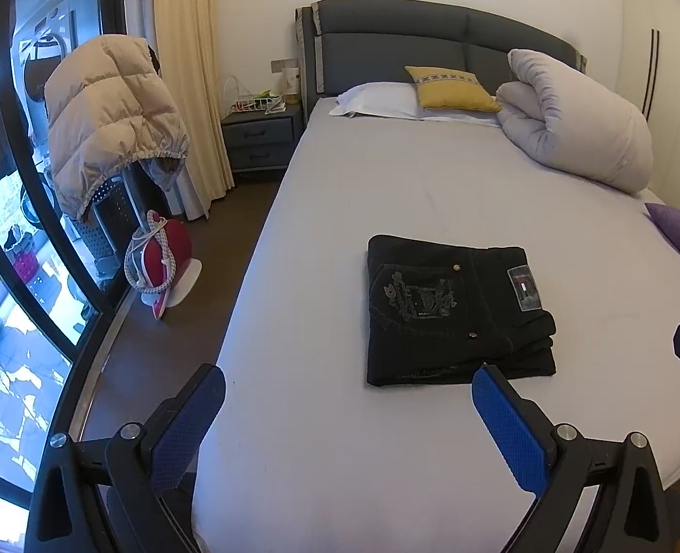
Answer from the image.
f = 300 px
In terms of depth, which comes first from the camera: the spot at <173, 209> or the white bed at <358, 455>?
It looks like the white bed at <358, 455> is nearer.
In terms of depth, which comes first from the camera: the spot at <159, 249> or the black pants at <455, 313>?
It looks like the black pants at <455, 313> is nearer.
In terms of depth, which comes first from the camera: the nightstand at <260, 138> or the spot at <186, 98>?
It looks like the spot at <186, 98> is nearer.
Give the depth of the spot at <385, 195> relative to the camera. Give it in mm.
Around 717 millimeters.
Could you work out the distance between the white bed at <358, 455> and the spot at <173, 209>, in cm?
roughly 217.7 centimeters
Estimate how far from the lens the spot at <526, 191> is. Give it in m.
It's roughly 0.760 meters from the lens.
